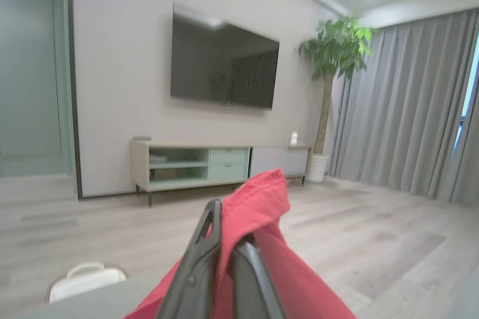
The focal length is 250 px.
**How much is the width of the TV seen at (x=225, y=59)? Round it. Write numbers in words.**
seventy-one centimetres

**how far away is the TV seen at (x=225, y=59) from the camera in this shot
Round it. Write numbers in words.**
two hundred twenty-seven centimetres

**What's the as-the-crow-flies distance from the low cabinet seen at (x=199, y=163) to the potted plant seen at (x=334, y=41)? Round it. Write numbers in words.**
two hundred three centimetres

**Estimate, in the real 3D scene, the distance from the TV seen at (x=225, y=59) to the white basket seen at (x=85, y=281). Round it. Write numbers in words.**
two hundred fourteen centimetres

